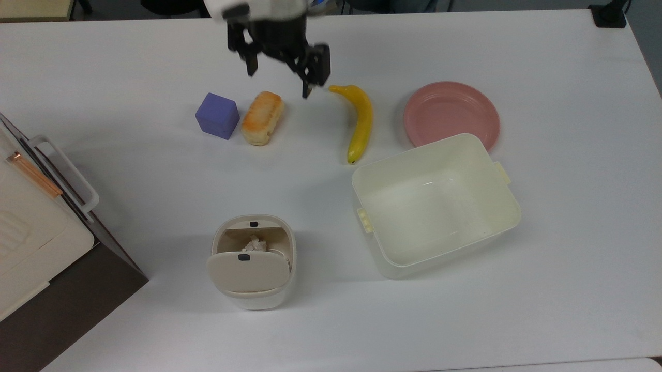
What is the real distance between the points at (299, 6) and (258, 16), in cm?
5.2
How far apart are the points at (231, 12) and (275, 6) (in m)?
0.05
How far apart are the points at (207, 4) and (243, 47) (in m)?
0.16
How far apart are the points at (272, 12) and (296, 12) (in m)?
0.04
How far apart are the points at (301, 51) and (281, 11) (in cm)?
8.6
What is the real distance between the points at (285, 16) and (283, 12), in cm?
1.9
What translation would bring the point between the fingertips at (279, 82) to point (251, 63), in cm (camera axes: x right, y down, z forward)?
-4.0, -2.4, -1.7
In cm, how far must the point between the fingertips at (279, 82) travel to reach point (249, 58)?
5.8
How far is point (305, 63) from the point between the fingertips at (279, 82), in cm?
7.5
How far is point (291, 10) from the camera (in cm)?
53.4
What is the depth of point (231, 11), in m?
0.52
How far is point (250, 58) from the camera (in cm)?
67.6
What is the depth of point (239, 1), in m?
0.51
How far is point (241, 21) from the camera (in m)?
0.62
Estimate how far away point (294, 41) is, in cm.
58.9
